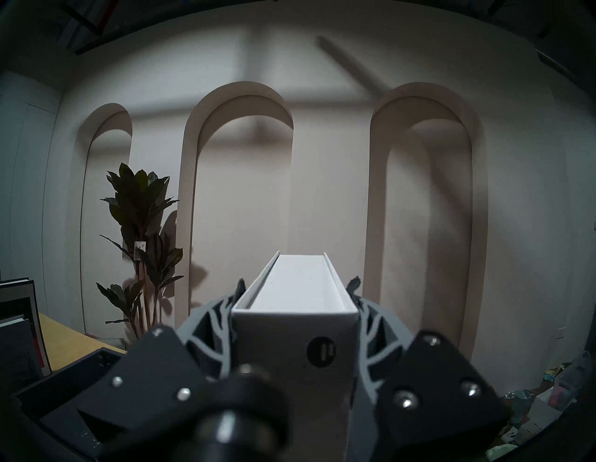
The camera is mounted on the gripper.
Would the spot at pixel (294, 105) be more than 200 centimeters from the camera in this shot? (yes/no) no
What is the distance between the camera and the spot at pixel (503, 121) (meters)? approx. 1.257 meters
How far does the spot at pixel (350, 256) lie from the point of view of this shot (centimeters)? approx. 139.6 centimeters
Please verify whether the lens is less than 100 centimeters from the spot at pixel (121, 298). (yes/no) no
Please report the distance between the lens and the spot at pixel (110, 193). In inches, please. approx. 72.4 inches
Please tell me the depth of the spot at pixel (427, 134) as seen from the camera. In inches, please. approx. 59.8 inches
